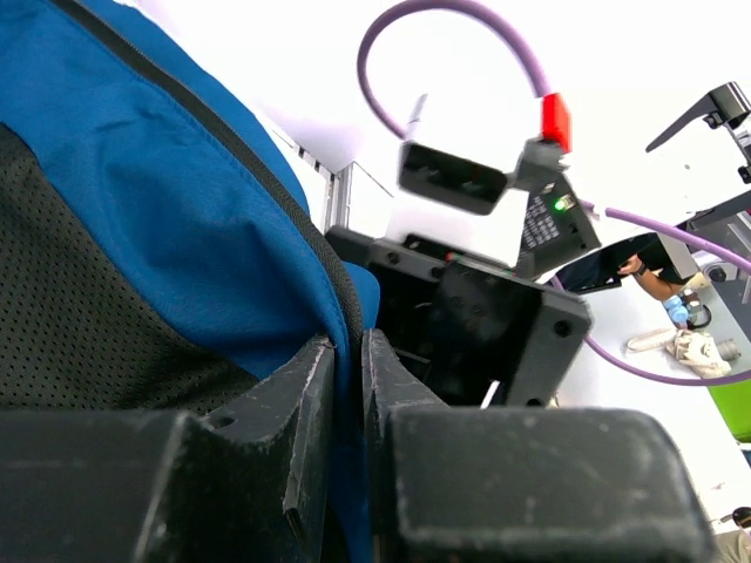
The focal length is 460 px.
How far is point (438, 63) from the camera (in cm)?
57.4
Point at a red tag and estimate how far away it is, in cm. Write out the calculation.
Position in the image: (552, 117)
Edges: (556, 94), (556, 143)
Apparent size = 143 - 94 = 49 px
Actual size ≈ 1.9 cm
Depth = focal length × actual size / apparent size = 460 × 1.9 / 49 = 17.8 cm
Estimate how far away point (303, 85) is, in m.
0.587
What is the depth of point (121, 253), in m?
0.170
